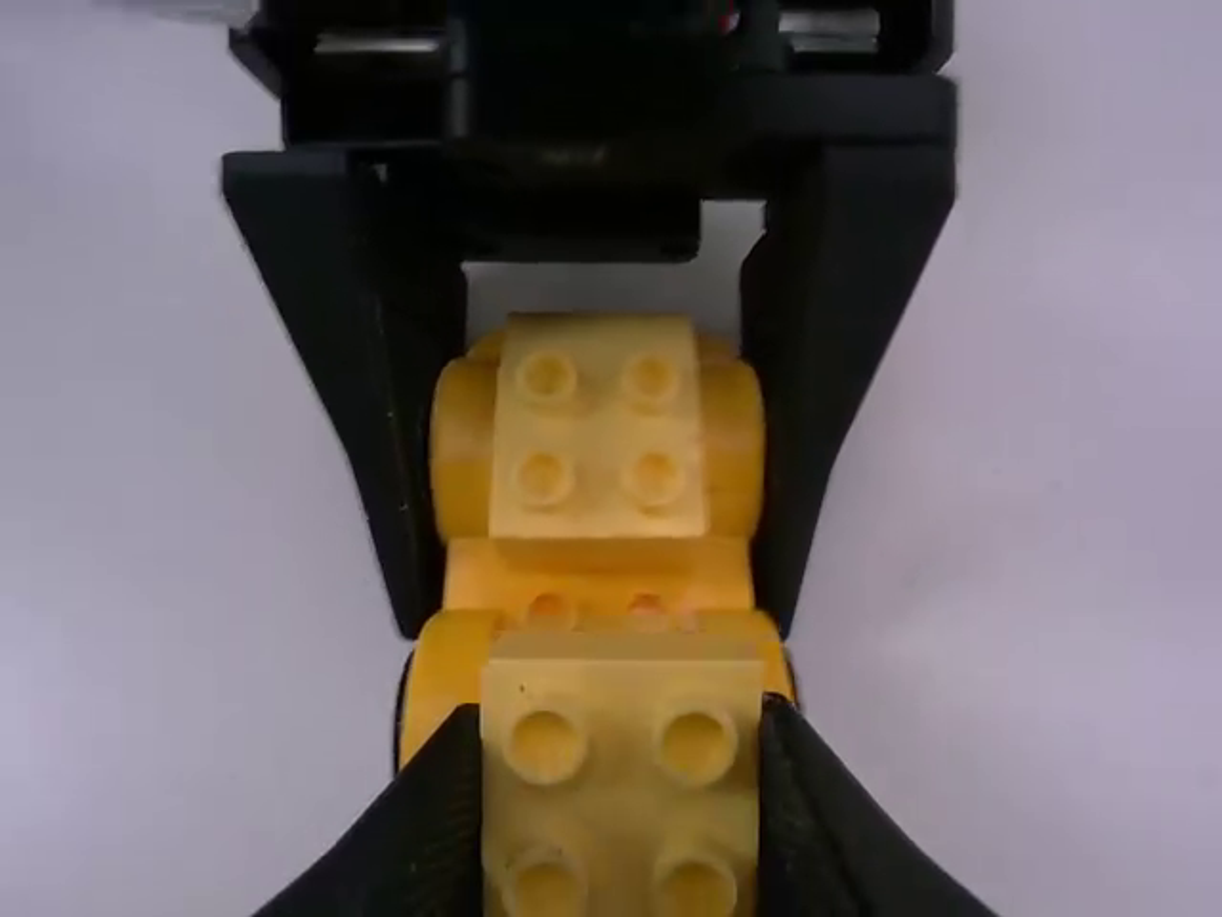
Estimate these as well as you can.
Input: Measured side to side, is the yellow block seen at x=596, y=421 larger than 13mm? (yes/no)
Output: yes
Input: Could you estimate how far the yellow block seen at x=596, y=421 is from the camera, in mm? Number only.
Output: 113
